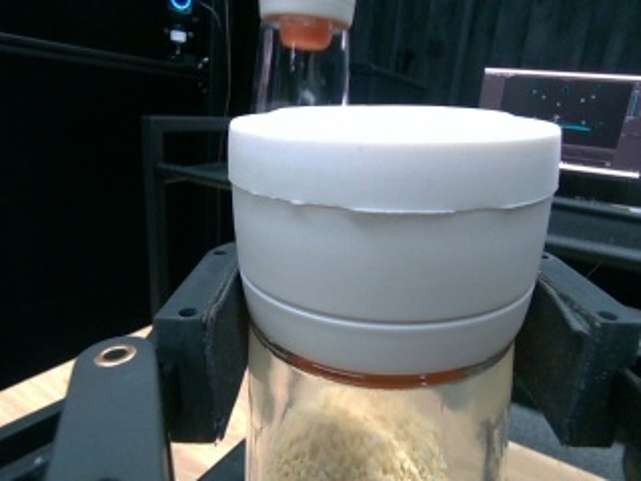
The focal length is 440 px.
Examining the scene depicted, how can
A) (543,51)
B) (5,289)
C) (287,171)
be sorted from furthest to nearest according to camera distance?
(543,51) > (5,289) > (287,171)

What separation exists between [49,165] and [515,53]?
5.548ft

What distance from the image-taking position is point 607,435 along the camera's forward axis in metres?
0.072

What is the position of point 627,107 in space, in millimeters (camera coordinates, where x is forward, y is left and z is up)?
(1438, -1054, 456)

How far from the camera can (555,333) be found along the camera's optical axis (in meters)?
0.075

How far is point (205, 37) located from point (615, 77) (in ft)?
4.513

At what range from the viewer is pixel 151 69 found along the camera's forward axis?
1.212 metres

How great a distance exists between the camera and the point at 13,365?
1131 mm

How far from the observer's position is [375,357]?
0.219 ft

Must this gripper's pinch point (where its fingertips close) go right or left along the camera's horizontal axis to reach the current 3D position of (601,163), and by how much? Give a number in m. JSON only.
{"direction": "right", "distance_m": 0.994}

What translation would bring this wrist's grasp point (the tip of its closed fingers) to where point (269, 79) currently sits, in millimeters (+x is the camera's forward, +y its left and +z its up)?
(131, 41, 96)

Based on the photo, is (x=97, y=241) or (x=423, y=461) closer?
(x=423, y=461)

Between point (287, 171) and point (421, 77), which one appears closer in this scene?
point (287, 171)

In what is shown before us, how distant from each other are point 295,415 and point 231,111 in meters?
1.486

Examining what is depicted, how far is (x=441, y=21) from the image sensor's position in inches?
73.70

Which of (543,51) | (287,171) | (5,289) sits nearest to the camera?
(287,171)

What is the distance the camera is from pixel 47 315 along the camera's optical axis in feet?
3.837

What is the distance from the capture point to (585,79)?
1510 mm

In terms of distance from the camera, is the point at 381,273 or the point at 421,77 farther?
the point at 421,77

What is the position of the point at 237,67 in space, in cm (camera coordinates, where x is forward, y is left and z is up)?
(142.1, 26.8, 56.2)

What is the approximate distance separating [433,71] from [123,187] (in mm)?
1407

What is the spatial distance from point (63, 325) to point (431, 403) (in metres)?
1.368

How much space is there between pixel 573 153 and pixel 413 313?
1.792m

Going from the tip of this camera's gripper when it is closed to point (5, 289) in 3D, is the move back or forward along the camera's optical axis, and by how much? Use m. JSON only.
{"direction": "forward", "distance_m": 0.958}

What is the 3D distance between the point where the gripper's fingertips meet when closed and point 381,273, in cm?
5.0

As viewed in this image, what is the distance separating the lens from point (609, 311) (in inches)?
2.73

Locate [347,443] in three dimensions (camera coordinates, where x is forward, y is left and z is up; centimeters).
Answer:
(7.4, -0.5, -3.5)
